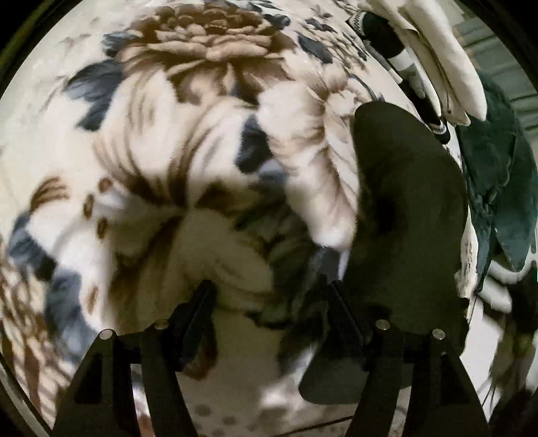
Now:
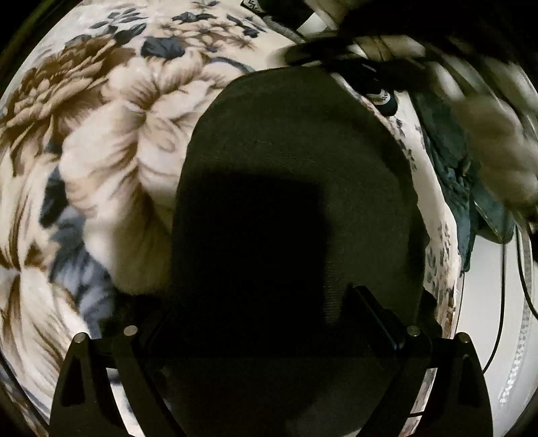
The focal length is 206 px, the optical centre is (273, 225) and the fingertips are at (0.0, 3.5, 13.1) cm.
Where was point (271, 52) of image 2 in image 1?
[379, 79]
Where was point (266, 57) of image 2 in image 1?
[377, 84]
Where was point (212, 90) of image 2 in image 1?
[356, 101]
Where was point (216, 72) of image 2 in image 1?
[355, 87]
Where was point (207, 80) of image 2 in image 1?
[352, 92]
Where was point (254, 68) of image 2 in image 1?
[374, 92]
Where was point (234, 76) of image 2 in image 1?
[366, 95]
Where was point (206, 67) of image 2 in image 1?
[349, 81]
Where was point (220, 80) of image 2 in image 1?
[359, 95]
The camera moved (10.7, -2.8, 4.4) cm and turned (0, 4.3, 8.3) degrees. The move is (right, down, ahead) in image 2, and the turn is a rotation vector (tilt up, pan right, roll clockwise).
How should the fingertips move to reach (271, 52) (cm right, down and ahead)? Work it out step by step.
Same point in image 1: (379, 79)
Lens distortion: too large to triangulate
Depth ~ 18.1 cm
Right of the camera ~ -0.2 cm
Down from the camera ~ -20.7 cm
Offset = (right, down, depth) - fingertips = (-0.2, -20.7, 18.1) - (0.0, 3.5, 13.1) = (-0.2, -24.2, 5.0) cm
Between the fingers? no
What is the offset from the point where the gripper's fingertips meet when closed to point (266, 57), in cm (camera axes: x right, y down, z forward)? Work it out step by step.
Same point in image 1: (377, 84)
Lens distortion: too large to triangulate
Depth ~ 17.5 cm
Right of the camera ~ -0.8 cm
Down from the camera ~ -18.9 cm
Offset = (right, down, depth) - fingertips = (-0.8, -18.9, 17.5) - (0.0, 3.5, 13.1) = (-0.8, -22.4, 4.4) cm
Between the fingers? no
